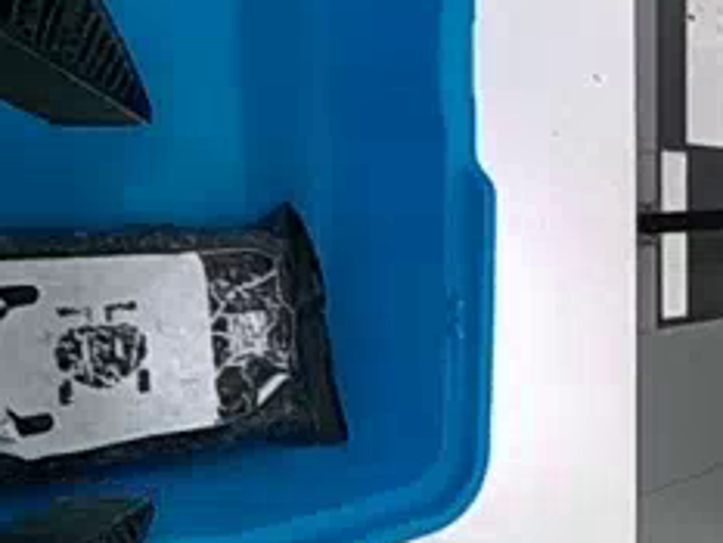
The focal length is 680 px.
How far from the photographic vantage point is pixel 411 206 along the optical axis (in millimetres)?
239

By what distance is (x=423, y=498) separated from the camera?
0.732 feet

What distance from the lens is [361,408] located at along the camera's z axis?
0.257 meters

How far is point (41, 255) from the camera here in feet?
0.639

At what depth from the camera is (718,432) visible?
67.72 inches

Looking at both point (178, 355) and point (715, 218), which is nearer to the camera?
point (178, 355)

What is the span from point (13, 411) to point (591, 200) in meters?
0.293

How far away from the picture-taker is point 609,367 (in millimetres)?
375

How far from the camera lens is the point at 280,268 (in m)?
0.234

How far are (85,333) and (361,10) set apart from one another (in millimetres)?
150

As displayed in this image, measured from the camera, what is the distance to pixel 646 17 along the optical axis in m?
1.550

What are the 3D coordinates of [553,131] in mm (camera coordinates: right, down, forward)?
(100, -72, 349)

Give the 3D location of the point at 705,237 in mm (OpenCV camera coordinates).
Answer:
(885, -88, 1689)

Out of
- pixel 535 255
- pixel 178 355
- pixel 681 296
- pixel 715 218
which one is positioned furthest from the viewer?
pixel 681 296

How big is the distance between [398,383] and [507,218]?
12.6 centimetres

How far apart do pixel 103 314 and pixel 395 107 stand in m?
0.121

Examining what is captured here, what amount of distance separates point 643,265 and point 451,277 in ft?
4.822

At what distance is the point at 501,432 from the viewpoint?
0.331 metres

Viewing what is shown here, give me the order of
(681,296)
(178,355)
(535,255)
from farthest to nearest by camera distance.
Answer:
(681,296) → (535,255) → (178,355)

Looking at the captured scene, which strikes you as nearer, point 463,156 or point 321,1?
point 463,156

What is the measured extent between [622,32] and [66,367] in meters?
0.335

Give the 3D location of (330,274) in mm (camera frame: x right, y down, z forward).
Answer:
(-12, 2, 269)
